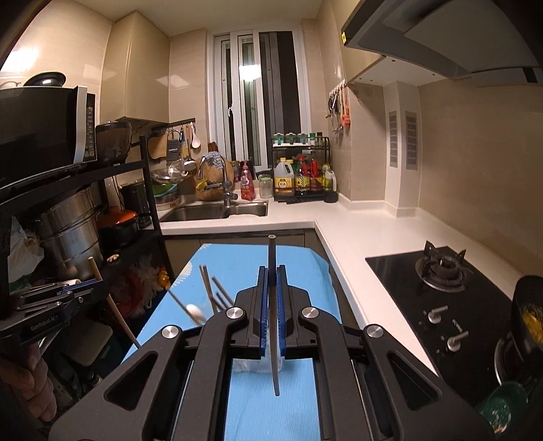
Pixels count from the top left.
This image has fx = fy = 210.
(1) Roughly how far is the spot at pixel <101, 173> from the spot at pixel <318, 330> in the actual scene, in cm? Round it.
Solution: Approximately 82 centimeters
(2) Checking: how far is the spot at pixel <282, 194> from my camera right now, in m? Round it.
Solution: Approximately 1.36 meters
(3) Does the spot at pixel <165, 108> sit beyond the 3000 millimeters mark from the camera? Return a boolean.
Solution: False
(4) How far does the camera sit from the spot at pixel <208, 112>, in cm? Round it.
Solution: Approximately 136 centimeters
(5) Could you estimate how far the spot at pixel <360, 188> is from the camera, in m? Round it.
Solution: Approximately 1.05 meters
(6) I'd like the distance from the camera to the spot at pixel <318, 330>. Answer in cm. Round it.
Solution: Approximately 7 centimeters
